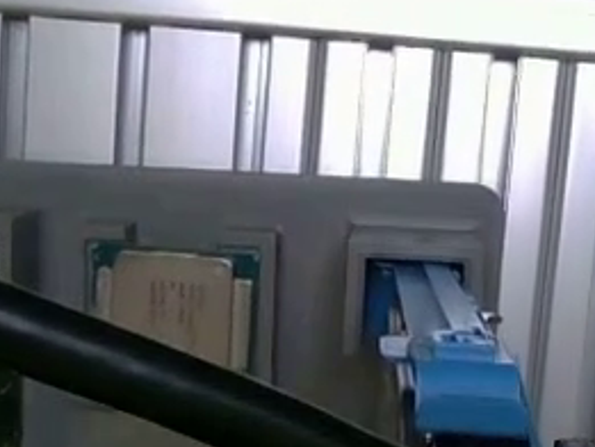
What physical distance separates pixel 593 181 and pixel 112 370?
23.7 centimetres

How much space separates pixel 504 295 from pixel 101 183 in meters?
0.14

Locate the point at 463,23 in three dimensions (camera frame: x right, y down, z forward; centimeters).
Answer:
(5.3, -6.3, 28.3)

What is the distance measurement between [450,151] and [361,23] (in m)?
0.05

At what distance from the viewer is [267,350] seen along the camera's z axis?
0.931ft

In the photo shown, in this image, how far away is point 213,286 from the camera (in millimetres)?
277

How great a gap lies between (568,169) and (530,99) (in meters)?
0.03

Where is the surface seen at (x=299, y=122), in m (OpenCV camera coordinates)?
(0.001, -0.033, 0.291)

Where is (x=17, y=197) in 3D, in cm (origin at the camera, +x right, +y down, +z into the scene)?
(-8.9, -0.8, 29.3)

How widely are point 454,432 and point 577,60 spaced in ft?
0.61

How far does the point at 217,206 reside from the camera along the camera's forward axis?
0.941ft

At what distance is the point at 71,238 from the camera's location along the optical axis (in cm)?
28.9

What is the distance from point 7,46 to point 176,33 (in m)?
0.06

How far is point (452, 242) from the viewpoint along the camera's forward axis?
0.893 feet

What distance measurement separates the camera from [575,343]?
0.29 metres

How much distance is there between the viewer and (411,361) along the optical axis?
0.14 meters

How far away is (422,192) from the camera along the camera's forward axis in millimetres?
282

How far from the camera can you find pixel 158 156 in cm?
29.5
